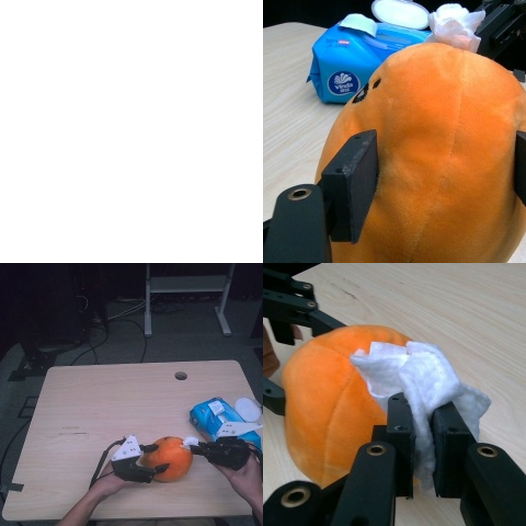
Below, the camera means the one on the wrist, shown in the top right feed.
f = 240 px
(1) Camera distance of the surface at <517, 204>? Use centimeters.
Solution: 9.0 centimeters.
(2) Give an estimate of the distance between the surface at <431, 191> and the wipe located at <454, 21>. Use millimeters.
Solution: 93 millimeters.
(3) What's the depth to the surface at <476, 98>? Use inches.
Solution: 3.4 inches.
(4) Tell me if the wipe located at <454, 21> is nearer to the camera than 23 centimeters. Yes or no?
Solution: Yes.
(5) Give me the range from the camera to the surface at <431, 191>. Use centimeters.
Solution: 8.1 centimeters.
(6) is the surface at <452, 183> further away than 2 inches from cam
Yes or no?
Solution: Yes.
